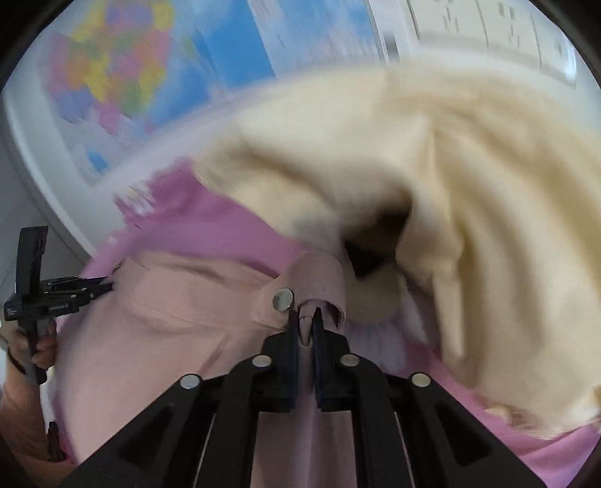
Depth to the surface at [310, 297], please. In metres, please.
0.114 m.
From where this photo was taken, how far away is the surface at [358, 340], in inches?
5.7 in.
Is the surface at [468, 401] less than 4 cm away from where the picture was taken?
No.
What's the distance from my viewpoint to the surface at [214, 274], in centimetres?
20.7 cm.
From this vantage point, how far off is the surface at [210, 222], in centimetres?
30.8 cm.
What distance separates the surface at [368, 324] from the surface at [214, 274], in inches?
5.6 in.
